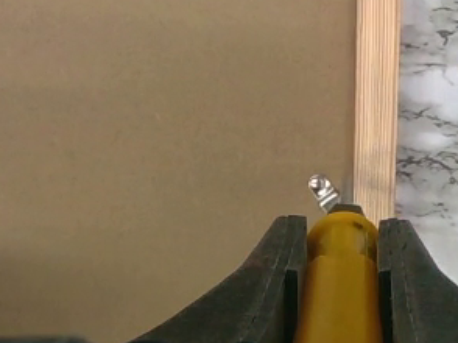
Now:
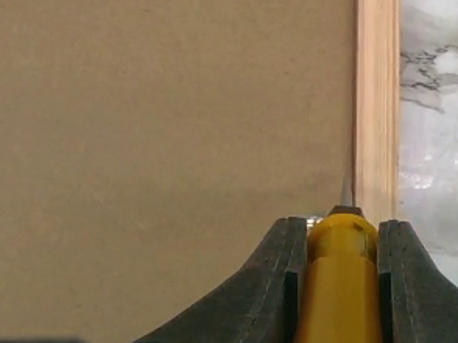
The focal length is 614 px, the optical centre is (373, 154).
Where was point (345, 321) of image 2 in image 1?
on the gripper
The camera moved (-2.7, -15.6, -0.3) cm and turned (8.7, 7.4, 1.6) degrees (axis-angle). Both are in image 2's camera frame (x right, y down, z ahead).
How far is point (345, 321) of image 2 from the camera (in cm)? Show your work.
Match in image 1: it moves with the camera, so can't triangulate
Estimated depth ≈ 8.7 cm
